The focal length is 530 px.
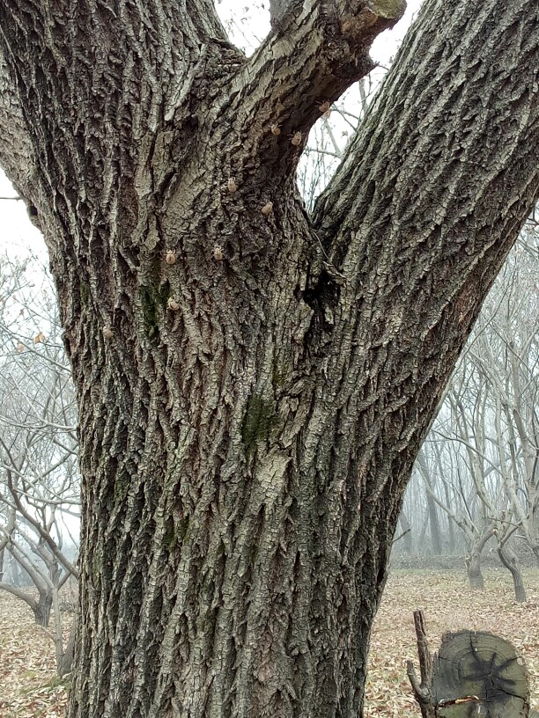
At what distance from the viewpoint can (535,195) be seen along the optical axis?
130 centimetres

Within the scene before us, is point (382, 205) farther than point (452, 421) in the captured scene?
No

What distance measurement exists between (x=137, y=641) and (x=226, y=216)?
3.25ft

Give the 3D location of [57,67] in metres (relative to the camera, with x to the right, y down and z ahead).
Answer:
(-0.50, -0.69, 1.27)

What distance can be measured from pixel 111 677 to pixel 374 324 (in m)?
1.01

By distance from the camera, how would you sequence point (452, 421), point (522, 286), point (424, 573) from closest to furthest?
1. point (522, 286)
2. point (452, 421)
3. point (424, 573)

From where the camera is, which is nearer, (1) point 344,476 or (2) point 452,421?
(1) point 344,476

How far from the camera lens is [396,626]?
783 cm

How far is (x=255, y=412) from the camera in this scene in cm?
125

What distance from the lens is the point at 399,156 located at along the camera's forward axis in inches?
52.2

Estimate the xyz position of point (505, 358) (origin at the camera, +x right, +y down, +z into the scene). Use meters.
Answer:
(4.57, -0.01, 10.37)

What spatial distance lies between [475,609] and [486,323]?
491cm

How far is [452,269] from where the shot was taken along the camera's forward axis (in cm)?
127

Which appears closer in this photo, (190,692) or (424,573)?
(190,692)

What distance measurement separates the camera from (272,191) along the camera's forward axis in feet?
4.17

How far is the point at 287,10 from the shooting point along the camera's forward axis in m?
1.09

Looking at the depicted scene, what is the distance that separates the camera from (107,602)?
49.0 inches

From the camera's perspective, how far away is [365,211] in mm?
1353

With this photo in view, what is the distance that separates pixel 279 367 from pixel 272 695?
2.37ft

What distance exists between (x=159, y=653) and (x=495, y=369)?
993 cm

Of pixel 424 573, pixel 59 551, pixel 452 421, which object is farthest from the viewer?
pixel 424 573

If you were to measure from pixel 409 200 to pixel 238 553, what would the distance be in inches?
36.3

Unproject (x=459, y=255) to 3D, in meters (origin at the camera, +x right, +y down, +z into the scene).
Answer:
(0.45, -0.25, 1.27)
